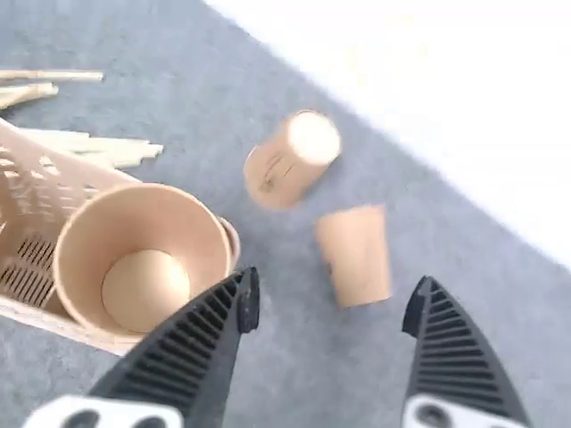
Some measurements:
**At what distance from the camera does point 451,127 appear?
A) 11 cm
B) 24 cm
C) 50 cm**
C)

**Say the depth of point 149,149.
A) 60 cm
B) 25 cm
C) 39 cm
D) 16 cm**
C)

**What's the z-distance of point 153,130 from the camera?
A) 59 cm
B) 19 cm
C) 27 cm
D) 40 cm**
D)

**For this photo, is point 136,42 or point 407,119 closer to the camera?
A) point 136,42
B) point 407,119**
A)

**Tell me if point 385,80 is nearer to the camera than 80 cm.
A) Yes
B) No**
A)

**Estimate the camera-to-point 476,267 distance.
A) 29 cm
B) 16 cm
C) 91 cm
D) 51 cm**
D)

